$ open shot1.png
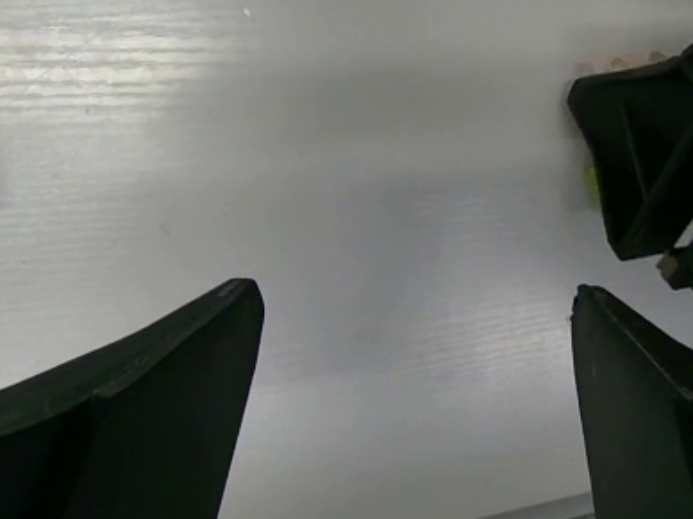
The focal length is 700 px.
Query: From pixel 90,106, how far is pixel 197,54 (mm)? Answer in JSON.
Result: {"answer_mm": 39}
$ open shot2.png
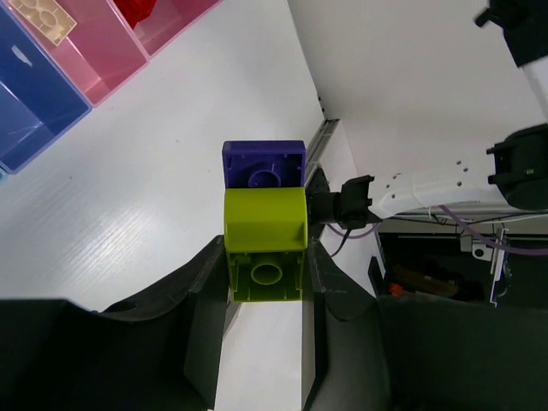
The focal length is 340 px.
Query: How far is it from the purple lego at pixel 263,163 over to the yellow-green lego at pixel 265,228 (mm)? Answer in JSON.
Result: {"answer_mm": 27}
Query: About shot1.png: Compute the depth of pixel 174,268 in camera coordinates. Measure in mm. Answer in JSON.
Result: {"answer_mm": 260}
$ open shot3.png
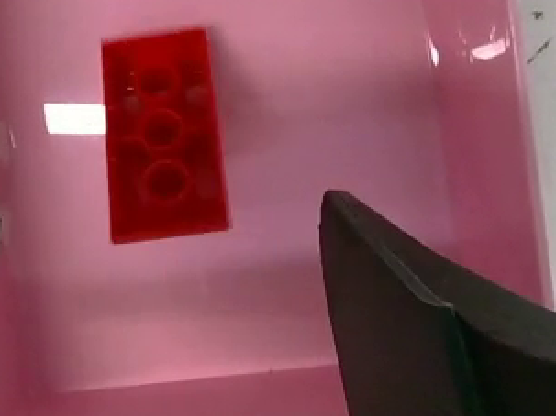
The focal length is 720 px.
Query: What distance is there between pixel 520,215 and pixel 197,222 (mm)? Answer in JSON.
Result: {"answer_mm": 85}
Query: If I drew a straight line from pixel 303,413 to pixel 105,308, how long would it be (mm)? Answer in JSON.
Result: {"answer_mm": 71}
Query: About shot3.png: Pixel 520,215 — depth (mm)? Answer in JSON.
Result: {"answer_mm": 172}
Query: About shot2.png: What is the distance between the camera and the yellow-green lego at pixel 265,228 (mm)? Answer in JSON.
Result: {"answer_mm": 128}
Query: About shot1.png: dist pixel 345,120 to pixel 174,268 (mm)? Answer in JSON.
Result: {"answer_mm": 82}
